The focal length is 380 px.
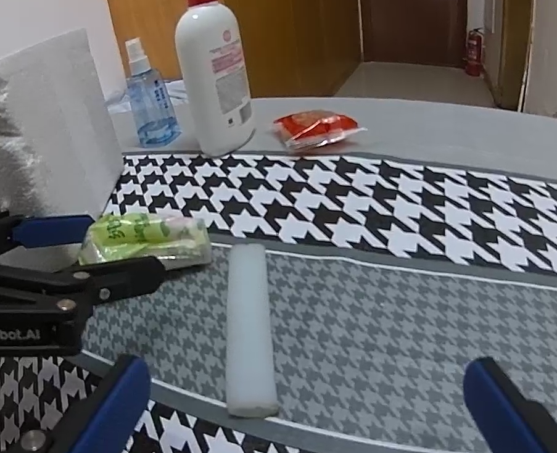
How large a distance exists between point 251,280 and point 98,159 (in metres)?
0.202

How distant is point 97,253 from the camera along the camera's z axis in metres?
0.205

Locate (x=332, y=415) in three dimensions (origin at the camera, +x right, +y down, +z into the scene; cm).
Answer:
(2.2, 8.0, 14.6)

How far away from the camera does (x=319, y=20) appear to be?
2.243m

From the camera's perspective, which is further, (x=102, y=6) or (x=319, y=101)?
(x=102, y=6)

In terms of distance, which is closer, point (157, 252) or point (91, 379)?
point (91, 379)

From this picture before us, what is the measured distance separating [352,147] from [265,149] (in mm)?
84

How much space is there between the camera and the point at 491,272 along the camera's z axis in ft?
0.635

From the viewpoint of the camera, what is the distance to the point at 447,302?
7.22 inches

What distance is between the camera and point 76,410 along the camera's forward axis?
0.251 ft

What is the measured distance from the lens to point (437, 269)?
20.4 cm

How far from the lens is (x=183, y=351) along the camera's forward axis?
0.607ft

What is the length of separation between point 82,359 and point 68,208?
0.119 meters

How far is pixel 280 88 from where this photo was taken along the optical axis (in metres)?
1.841

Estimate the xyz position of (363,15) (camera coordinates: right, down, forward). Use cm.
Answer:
(79.7, -210.1, 325.3)

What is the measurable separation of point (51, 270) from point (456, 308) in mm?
273

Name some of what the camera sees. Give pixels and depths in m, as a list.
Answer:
- bag [146,240]: 0.216 m

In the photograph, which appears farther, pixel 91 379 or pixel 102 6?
pixel 102 6
